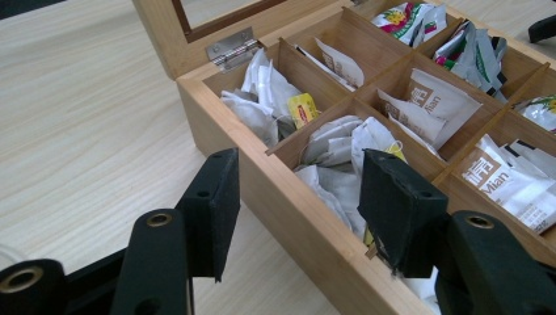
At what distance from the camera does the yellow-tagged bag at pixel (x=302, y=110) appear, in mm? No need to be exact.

Approximately 189 millimeters.

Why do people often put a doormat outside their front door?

It lets people wipe dirt and water off their shoes before coming inside.

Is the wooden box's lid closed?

No, the lid is swung open.

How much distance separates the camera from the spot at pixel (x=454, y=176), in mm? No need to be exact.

The depth is 153 millimeters.

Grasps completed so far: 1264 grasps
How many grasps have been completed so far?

1264 grasps have been completed so far.

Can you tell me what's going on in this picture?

An open wooden box divided into compartments holds white pouches and small packets on a pale wood-grain surface, with dark gripper jaws in the foreground.

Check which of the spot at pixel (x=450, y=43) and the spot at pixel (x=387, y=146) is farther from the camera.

The spot at pixel (x=450, y=43), by depth.

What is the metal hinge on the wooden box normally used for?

It joins the lid to the box and lets it swing open and shut.

